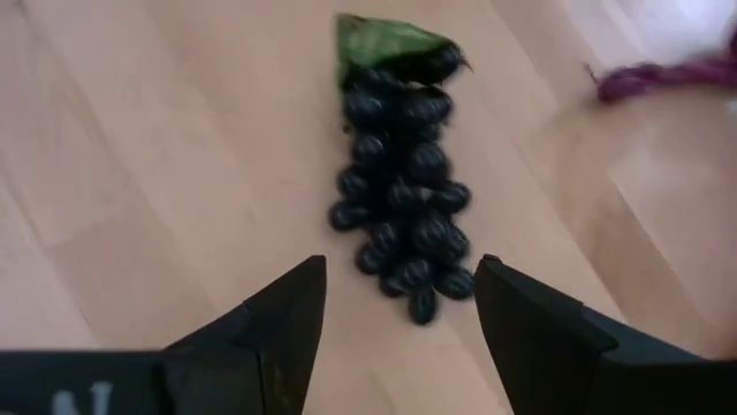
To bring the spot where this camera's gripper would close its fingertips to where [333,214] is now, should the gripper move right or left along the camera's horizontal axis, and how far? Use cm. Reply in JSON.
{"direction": "left", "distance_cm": 2.7}

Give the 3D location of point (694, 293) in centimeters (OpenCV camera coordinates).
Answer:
(20.7, 5.5, 23.3)

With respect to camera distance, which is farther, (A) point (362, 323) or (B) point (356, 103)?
(A) point (362, 323)

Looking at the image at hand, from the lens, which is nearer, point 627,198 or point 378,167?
point 378,167

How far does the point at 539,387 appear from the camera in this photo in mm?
73

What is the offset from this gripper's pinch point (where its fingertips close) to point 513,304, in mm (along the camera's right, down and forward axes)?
(21, 3, -28)

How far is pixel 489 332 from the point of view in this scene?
93mm

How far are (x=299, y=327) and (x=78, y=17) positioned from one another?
216 mm

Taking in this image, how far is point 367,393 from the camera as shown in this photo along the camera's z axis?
0.18 meters

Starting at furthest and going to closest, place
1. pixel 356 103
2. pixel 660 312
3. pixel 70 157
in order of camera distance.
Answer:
pixel 660 312 > pixel 70 157 > pixel 356 103

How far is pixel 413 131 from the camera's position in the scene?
152 millimetres

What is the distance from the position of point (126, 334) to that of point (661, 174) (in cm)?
32.6

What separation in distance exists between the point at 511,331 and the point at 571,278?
0.16m

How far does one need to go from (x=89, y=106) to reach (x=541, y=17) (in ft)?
0.91

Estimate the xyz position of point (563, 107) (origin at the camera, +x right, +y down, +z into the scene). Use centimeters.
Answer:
(12.7, -6.5, 24.0)

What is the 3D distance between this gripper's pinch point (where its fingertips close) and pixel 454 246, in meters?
0.06

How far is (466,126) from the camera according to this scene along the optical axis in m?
0.22

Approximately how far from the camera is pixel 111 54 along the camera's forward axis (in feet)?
0.62

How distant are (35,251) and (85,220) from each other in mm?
24

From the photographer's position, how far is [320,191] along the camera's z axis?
7.79 inches

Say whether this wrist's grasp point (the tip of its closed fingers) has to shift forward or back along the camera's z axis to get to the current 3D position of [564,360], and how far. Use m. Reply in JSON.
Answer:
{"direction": "back", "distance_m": 0.044}

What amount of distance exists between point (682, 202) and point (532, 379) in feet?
0.81

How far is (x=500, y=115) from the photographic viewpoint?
22.9 centimetres

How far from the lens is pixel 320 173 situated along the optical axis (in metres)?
0.20

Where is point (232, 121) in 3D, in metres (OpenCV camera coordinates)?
(-0.072, -0.045, 0.195)

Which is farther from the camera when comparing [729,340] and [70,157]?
[729,340]

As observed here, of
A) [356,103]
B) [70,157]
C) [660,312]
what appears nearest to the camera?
[356,103]
